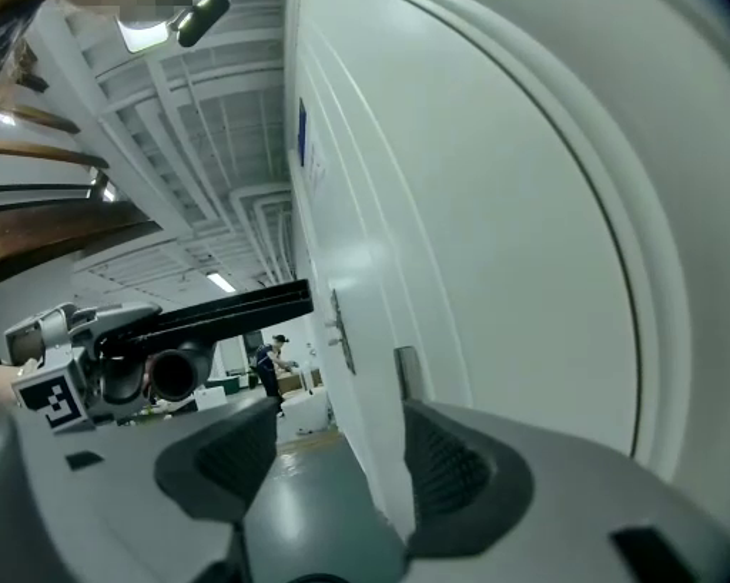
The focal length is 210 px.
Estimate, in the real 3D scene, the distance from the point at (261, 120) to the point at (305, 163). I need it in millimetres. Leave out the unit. 927
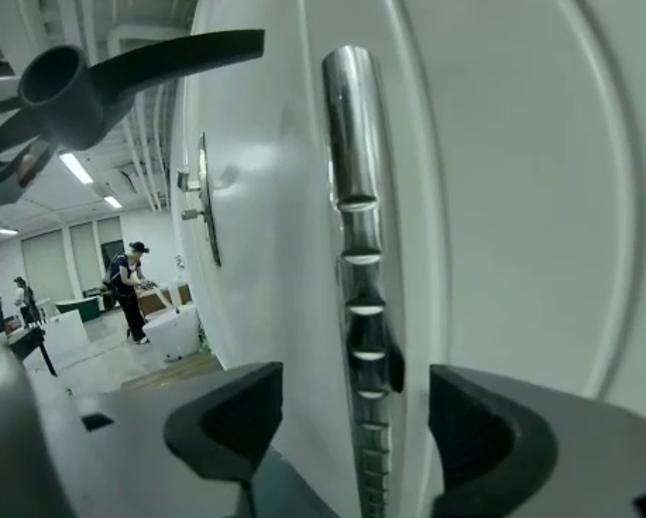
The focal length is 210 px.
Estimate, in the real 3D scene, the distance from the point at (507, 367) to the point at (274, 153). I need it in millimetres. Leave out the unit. 236
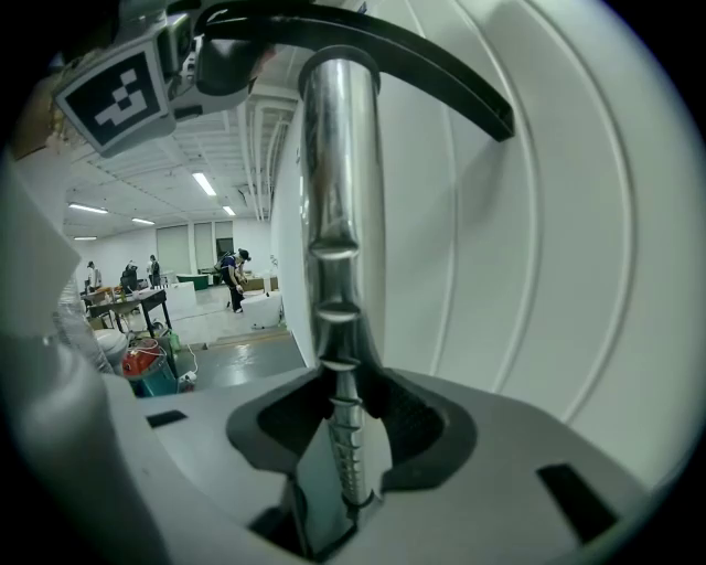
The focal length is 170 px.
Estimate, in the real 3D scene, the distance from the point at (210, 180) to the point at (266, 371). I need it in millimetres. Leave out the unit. 3691
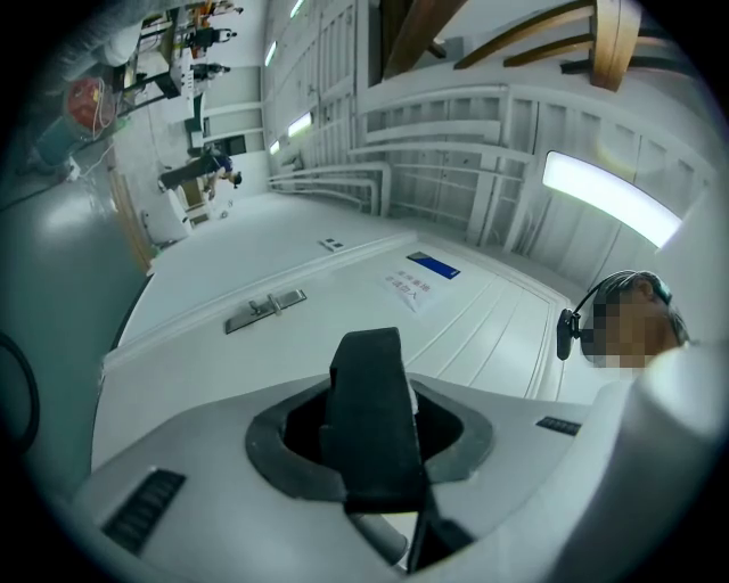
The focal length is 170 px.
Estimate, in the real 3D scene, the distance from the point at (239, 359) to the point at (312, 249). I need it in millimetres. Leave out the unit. 729
